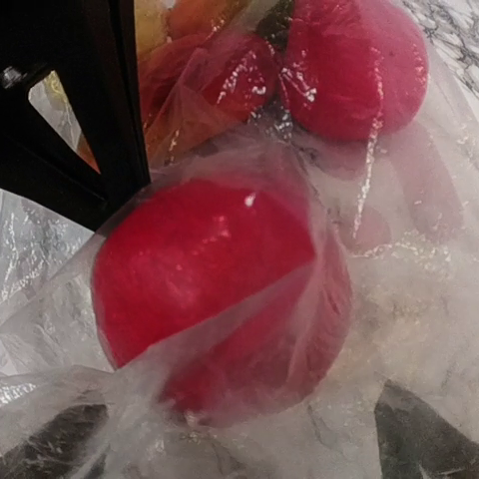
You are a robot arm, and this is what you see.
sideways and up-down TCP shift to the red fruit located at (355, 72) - 4.6 cm right / 9.3 cm up
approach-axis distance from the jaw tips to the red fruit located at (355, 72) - 7.9 cm
